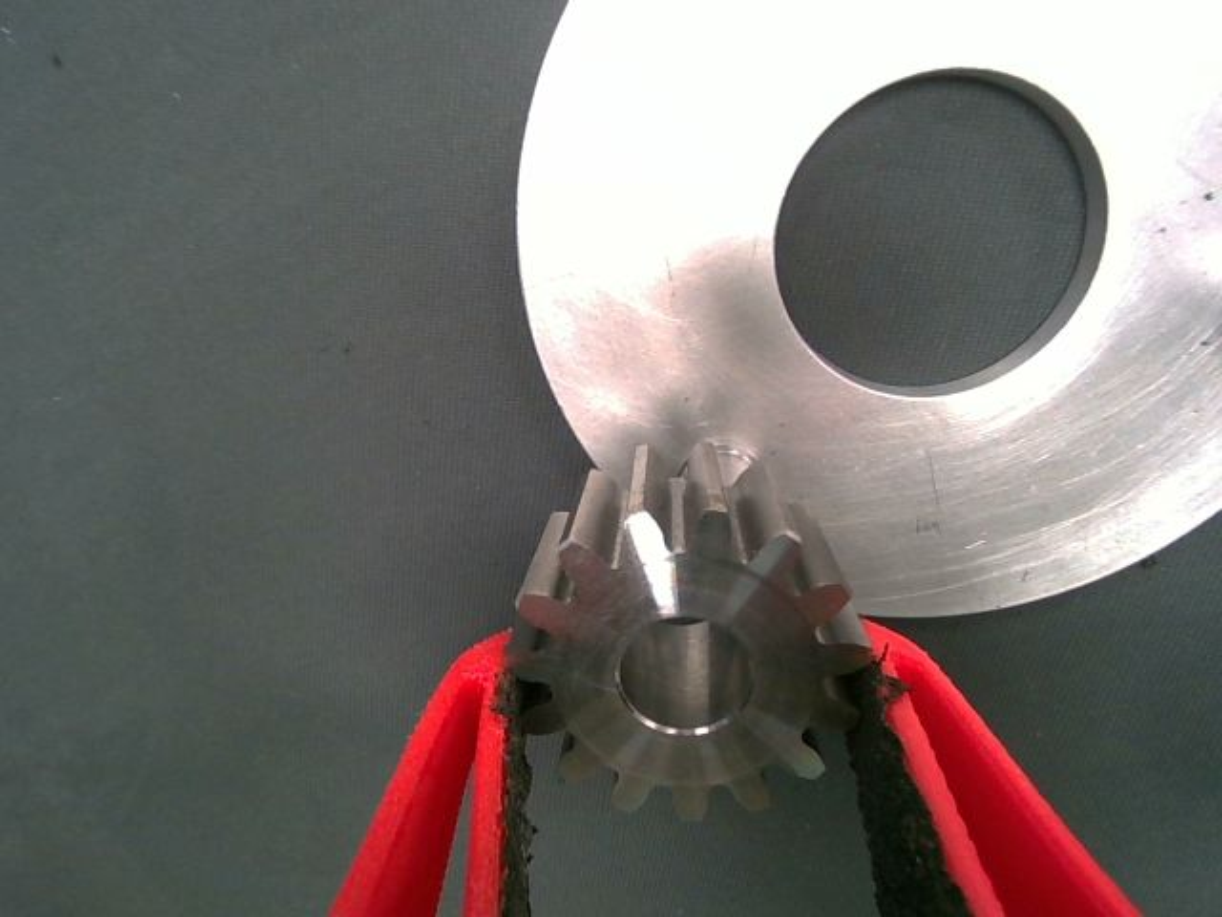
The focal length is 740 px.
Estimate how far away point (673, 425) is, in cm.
13.1
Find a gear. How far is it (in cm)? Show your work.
Position in the image: (690, 631)
Endpoints: (594, 470), (762, 806)
Span in the image = √((762 − 594)² + (806 − 470)²) = 376 px
Physical span ≈ 4.8 cm
Depth = focal length × physical span / span in the image = 740 × 4.8 / 376 = 9.4 cm
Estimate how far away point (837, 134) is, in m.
0.117
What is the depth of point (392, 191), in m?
0.130
